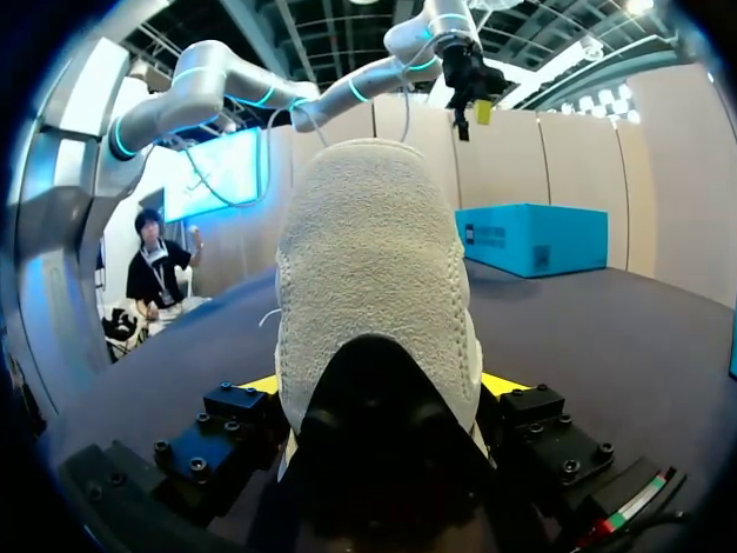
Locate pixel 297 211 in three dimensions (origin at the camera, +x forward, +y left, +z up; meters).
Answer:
(0.089, 0.027, 0.025)

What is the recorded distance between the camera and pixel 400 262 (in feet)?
0.26

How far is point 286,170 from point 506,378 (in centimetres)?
208.9

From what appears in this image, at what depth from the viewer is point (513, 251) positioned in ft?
1.42

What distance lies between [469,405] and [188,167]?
248.3 cm

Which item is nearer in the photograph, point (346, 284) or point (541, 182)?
point (346, 284)

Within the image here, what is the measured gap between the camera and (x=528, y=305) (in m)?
0.27

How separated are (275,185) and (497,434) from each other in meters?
2.11

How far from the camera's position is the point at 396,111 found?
5.046 ft

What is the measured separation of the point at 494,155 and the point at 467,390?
6.924ft

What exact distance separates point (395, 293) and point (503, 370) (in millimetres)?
140

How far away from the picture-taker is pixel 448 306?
0.257 ft

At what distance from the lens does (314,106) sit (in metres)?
0.59

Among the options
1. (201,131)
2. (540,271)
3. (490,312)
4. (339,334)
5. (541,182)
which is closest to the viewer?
(339,334)

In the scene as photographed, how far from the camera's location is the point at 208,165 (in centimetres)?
165.0

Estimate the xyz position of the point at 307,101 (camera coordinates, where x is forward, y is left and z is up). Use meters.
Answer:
(0.583, 0.189, 0.515)

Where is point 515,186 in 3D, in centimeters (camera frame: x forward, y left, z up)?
(164.6, -116.8, 73.9)

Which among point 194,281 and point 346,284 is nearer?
point 346,284

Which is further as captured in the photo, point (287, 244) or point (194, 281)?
point (194, 281)

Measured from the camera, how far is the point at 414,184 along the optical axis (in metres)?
0.09

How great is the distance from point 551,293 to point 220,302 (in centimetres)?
58.6

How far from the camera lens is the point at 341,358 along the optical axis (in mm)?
68

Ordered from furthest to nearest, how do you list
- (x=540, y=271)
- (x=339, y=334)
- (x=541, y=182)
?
(x=541, y=182), (x=540, y=271), (x=339, y=334)
